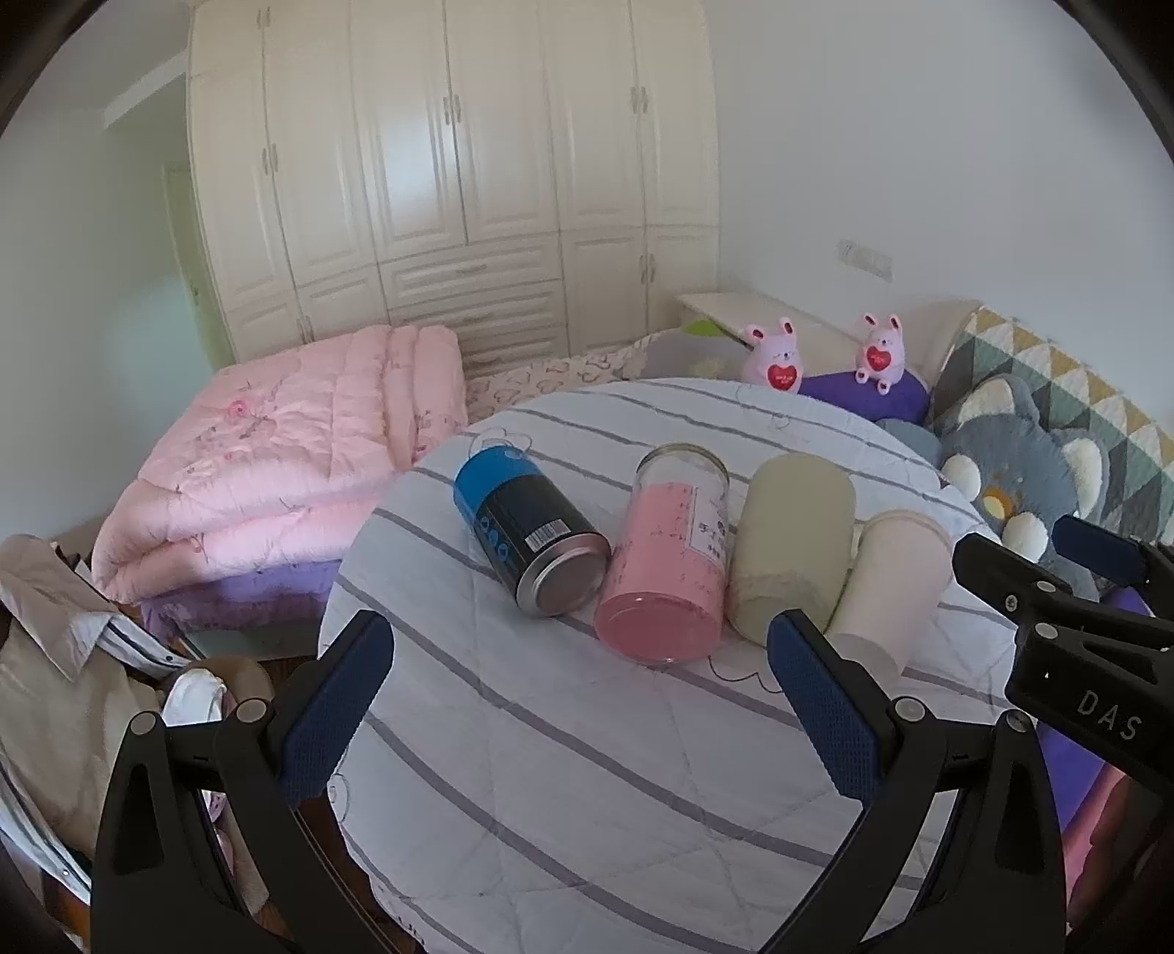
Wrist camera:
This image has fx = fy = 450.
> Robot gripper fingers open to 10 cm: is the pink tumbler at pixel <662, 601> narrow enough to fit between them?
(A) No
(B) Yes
(B) Yes
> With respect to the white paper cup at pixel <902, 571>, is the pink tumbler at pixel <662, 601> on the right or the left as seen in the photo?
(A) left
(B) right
(A) left
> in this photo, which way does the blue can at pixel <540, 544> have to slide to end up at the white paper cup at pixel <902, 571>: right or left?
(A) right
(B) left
(A) right
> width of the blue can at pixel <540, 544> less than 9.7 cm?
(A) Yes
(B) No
(A) Yes
